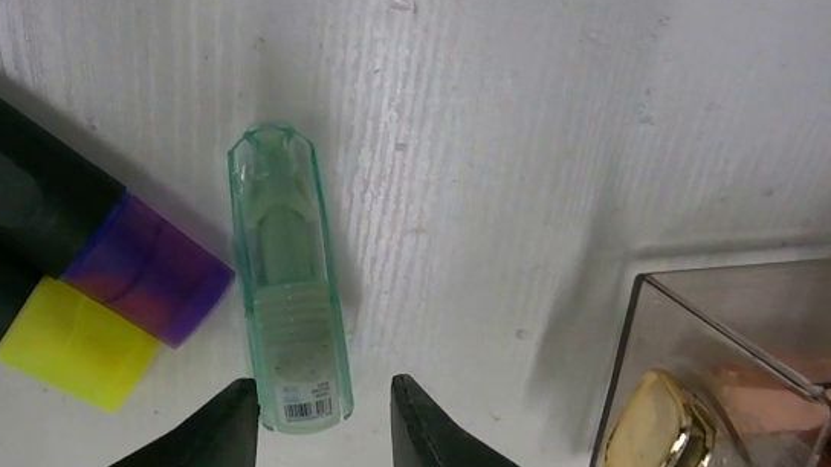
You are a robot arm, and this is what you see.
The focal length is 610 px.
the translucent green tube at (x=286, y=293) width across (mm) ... 24
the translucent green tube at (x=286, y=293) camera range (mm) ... 151
